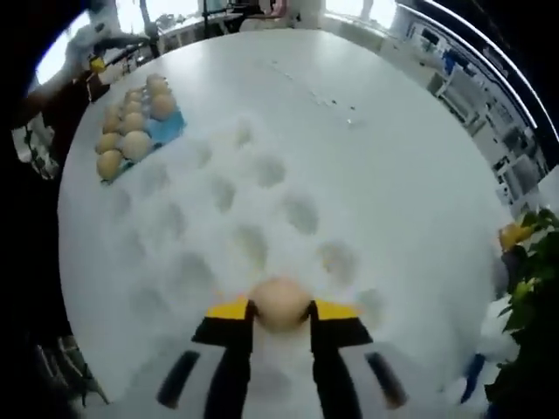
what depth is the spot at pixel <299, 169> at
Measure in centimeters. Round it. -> approximately 19 cm
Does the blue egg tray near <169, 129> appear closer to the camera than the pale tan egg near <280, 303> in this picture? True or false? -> false
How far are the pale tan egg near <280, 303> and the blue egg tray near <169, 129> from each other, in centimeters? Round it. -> approximately 23 cm
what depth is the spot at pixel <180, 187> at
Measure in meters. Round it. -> approximately 0.15 m
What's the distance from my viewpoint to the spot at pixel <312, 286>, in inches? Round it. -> approximately 6 in
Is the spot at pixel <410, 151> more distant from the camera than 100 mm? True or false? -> true
